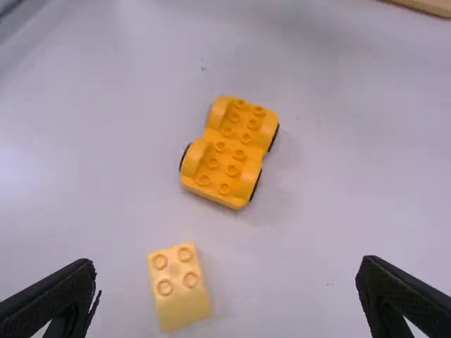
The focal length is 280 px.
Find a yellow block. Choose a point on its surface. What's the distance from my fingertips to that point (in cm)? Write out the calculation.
Where the fingertips would meet: at (228, 273), depth: about 9.5 cm
Yellow block: at (182, 303), depth: about 17.1 cm
Forward = object depth - fingertip depth = 17.1 - 9.5 = 7.6 cm
Right of the fingertips: about -2.8 cm
Down from the fingertips: about 4.7 cm
Straight-line distance = sqrt(forward^2 + right^2 + down^2) = sqrt(7.6^2 + (-2.8)^2 + 4.7^2) = 9.4 cm
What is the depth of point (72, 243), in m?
0.20
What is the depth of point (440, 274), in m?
0.21
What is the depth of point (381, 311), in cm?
8.3
